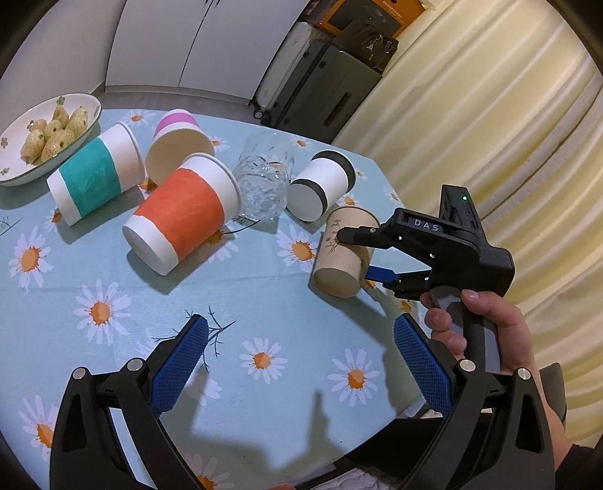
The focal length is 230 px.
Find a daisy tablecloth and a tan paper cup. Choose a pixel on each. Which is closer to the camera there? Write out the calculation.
Daisy tablecloth: pixel (113, 264), depth ~ 15.3 cm
Tan paper cup: pixel (341, 256), depth ~ 22.4 cm
Compare the depths: 15.3 < 22.4
Closer to the camera: daisy tablecloth
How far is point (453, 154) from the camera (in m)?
0.764
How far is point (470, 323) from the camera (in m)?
0.156
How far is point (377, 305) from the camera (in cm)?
28.8
